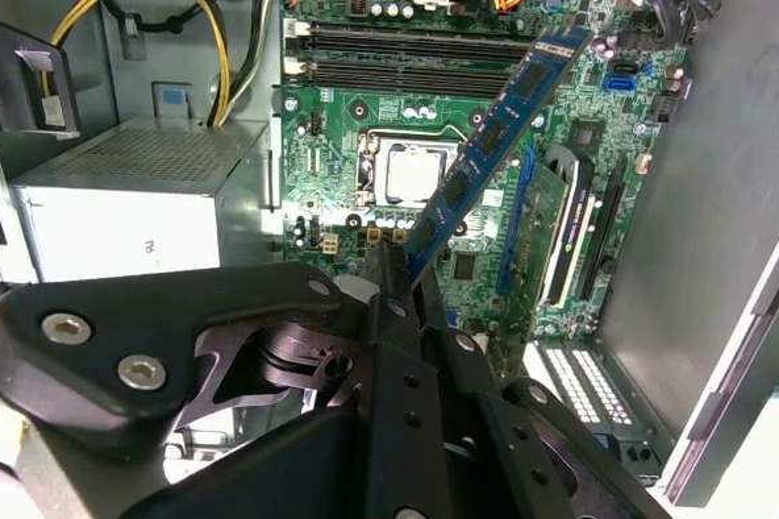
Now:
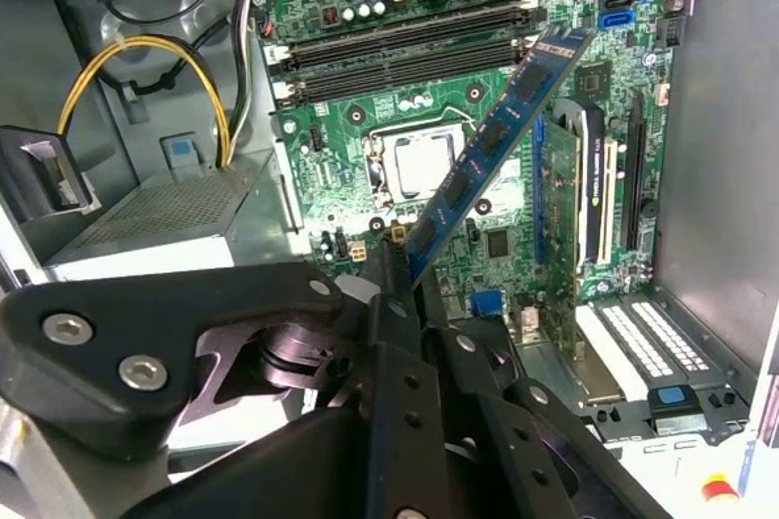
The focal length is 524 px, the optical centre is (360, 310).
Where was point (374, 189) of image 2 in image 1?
[359, 186]
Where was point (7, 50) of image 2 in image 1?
out of view
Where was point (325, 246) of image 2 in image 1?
[298, 232]
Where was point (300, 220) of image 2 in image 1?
[278, 200]
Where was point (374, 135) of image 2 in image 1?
[372, 133]
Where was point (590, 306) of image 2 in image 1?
[535, 344]
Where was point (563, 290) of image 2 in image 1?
[518, 324]
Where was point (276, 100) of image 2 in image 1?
[284, 74]
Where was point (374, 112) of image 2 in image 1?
[377, 111]
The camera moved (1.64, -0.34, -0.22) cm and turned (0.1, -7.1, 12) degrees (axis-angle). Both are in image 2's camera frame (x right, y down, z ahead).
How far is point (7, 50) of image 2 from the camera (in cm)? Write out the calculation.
Same point in image 1: out of view, so can't triangulate
Depth by eye ≈ 23.9 cm
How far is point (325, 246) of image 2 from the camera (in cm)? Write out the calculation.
Same point in image 1: (298, 232)
Lens distortion: small
Corrected for the turn = (298, 232) rotated by (-0.1, 7.1, -12) degrees = (348, 241)
Shift in x = 348 - 325 = 23 px
Pixels from centre = 348 - 360 = -12 px
Depth = (focal length × move right - pixels from centre × move ahead) / shift = (524 × 1.64 - (-12) × (-0.22)) / 23 = (859.36 - 2.64) / 23 = 856.72 / 23 = 37.2 cm
